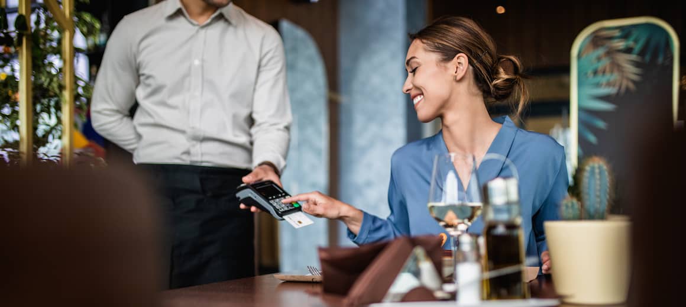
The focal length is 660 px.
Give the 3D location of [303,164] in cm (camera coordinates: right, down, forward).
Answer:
(-33, 9, 556)

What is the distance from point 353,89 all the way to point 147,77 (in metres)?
4.21

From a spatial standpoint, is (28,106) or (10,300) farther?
(28,106)

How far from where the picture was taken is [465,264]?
80cm

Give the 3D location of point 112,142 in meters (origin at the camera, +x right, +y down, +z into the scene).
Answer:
(-0.81, -0.04, 2.33)

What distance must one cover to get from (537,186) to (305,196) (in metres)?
0.57

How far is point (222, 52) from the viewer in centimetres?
219

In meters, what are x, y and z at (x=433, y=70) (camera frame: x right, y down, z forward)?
(0.24, -0.22, 1.74)

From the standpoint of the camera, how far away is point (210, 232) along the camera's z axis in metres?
2.04

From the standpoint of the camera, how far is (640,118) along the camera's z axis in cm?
65

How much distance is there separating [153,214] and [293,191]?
15.9 feet

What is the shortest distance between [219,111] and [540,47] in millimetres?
3725

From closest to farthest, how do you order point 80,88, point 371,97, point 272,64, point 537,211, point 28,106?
point 537,211
point 28,106
point 272,64
point 80,88
point 371,97

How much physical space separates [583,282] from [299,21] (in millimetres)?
4691

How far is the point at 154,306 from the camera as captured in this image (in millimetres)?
476

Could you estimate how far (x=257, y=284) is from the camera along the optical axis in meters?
1.19

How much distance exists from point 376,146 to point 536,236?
4582 mm

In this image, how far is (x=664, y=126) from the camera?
573mm

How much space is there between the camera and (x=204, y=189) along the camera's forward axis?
203 cm

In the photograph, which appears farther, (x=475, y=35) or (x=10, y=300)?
(x=475, y=35)

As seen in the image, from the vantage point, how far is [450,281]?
1081 mm

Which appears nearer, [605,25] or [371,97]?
[605,25]

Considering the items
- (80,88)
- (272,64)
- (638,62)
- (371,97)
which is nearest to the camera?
(272,64)
